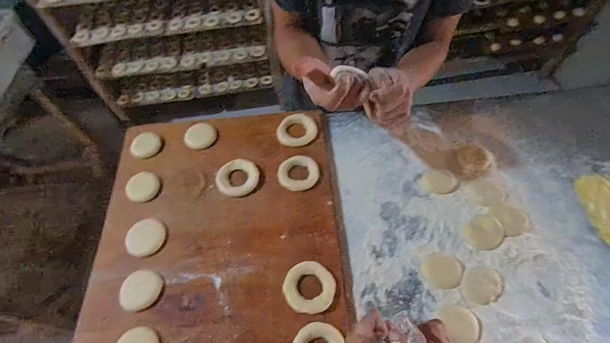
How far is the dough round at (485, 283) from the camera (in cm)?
52.3
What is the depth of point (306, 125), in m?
0.670
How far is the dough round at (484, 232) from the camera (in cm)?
56.0
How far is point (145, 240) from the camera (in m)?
0.575
